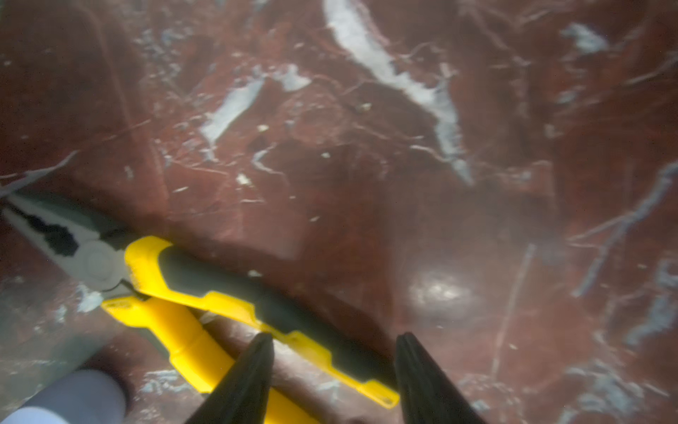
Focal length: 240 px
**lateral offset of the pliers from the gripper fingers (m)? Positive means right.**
-0.074

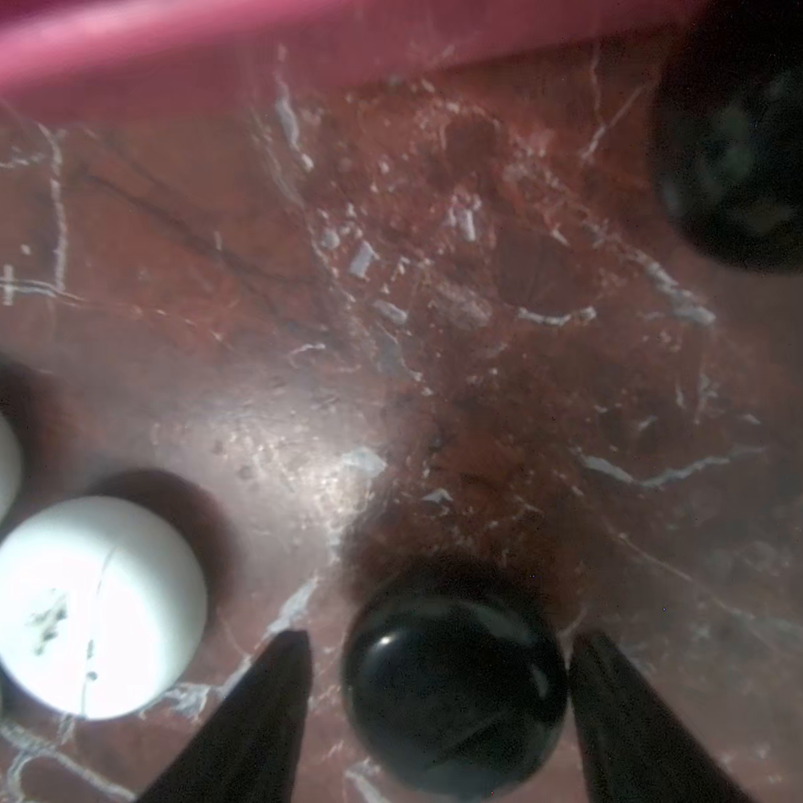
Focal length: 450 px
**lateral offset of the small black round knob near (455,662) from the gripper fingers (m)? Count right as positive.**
+0.003

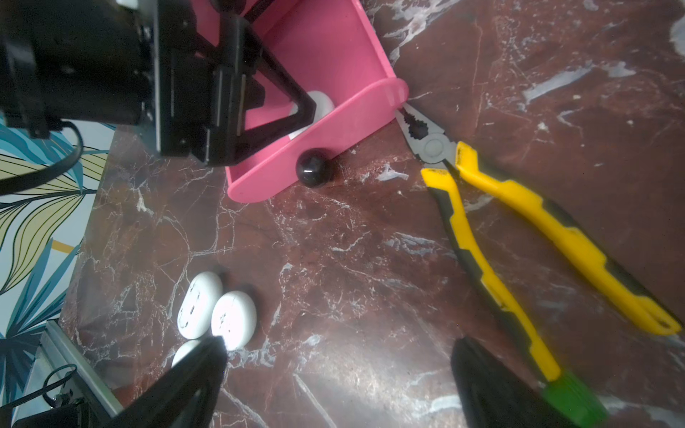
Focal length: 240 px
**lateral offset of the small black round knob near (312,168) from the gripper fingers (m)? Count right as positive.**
-0.020

